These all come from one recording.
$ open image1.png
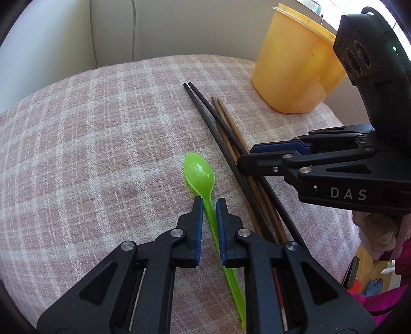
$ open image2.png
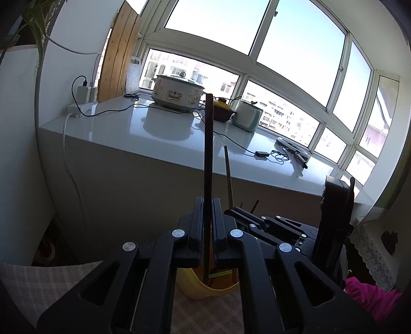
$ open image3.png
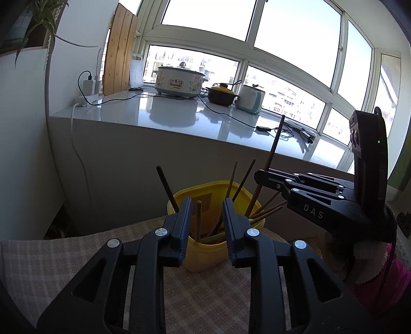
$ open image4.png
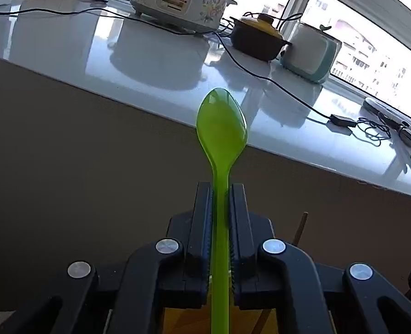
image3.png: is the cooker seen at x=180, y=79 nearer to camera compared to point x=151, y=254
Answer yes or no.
No.
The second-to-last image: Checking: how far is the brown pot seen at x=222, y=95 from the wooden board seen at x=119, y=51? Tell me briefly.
Straight line: 0.574 m.
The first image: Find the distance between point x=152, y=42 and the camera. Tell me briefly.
Roughly 0.296 m.
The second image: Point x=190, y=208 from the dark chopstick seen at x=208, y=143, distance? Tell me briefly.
Estimated: 0.291 m.
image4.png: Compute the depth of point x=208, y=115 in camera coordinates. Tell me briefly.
About 0.127 m from the camera.
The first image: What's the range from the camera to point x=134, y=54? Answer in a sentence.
It's roughly 0.318 m from the lens.
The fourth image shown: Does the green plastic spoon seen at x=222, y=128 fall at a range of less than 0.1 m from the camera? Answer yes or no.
No.
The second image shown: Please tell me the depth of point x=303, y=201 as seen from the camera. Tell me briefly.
Close to 0.416 m.
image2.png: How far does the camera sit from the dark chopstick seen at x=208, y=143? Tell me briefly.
0.096 m from the camera.
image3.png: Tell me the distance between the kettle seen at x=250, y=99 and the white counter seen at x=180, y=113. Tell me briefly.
Best guess: 0.492 m.
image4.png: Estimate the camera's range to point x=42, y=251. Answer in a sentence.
The depth is 0.318 m.
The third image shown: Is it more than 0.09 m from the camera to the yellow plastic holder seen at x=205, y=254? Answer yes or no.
Yes.
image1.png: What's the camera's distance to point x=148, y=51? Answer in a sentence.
I'd say 0.318 m.
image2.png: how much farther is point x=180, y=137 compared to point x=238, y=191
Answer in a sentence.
Point x=180, y=137 is farther by 0.080 m.
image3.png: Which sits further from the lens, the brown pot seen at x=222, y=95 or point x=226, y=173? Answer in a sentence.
It would be the brown pot seen at x=222, y=95.
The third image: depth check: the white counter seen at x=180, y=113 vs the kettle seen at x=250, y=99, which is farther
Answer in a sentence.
That's the kettle.
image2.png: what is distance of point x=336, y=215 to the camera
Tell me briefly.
About 0.082 m from the camera.
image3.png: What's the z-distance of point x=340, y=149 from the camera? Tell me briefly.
Estimated at 0.883 m.
